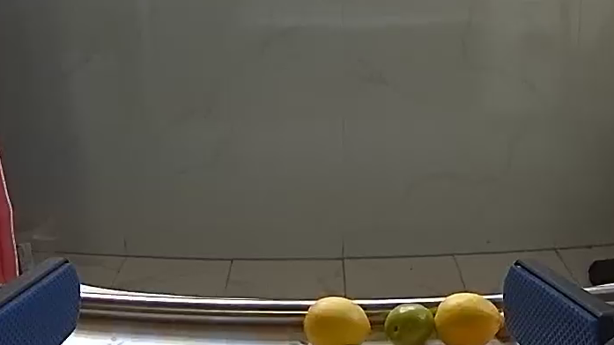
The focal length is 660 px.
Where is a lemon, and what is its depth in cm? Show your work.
Location: (465, 319)
Endpoints: (444, 343), (487, 300)
Apparent span = sqrt((487 - 444)^2 + (343 - 300)^2) = 61 px
Real span ≈ 5.8 cm
Distance from the camera = focal length * real span / apparent span = 660 * 5.8 / 61 = 62.8 cm
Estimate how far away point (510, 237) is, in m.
1.718
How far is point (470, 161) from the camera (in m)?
1.663
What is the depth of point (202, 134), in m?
1.678
